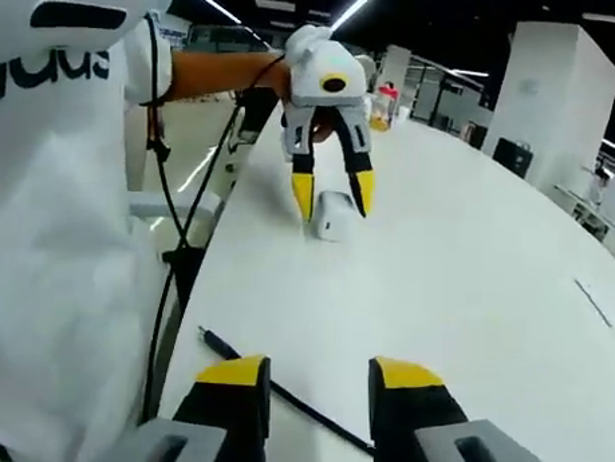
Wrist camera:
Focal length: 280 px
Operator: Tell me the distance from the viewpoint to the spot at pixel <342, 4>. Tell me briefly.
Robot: Close to 4.02 m.
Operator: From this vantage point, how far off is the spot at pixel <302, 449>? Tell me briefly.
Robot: I'd say 0.12 m.
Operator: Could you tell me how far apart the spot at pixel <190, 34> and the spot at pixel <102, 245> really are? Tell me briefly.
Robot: Around 7.11 m.
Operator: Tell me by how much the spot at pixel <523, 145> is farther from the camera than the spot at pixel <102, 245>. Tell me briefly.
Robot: Depth difference is 2.14 m.
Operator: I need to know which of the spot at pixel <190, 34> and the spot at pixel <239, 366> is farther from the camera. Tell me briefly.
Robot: That would be the spot at pixel <190, 34>.
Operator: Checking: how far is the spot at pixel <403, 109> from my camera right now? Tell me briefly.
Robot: The depth is 1.58 m.
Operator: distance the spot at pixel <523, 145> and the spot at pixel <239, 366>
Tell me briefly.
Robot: Roughly 3.43 m in a straight line.
